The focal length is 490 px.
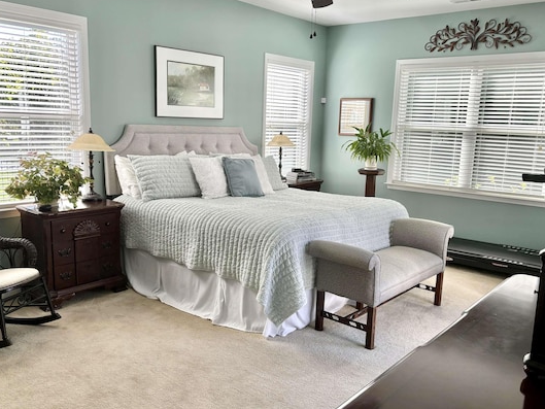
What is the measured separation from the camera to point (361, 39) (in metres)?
6.59

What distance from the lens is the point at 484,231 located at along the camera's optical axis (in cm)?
571

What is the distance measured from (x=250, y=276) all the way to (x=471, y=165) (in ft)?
11.9

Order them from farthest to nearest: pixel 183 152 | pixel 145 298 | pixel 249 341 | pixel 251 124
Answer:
pixel 251 124, pixel 183 152, pixel 145 298, pixel 249 341

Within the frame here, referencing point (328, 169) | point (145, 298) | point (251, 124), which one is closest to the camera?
point (145, 298)

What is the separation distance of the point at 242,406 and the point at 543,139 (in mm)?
4491

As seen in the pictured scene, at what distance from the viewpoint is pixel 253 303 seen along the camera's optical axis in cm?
352

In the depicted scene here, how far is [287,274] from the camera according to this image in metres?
3.32

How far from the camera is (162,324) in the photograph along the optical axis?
365 cm

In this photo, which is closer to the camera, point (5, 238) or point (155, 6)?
point (5, 238)

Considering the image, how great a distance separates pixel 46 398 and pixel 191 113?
11.1ft

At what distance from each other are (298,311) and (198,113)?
2767mm

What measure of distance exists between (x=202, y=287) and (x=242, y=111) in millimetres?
2744

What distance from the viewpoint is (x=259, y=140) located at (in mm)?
6173

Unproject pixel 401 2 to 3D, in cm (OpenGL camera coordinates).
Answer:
(144, 225, -539)

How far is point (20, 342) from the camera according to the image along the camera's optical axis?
10.7 feet

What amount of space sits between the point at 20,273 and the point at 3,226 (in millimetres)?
877

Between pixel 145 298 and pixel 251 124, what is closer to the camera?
pixel 145 298

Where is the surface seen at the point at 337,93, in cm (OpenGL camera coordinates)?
(93, 159, -693)

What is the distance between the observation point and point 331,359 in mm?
3181

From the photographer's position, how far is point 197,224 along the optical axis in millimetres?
3770

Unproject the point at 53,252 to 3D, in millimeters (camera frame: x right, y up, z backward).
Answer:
(-1706, -377, -3811)

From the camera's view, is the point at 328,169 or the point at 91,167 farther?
the point at 328,169
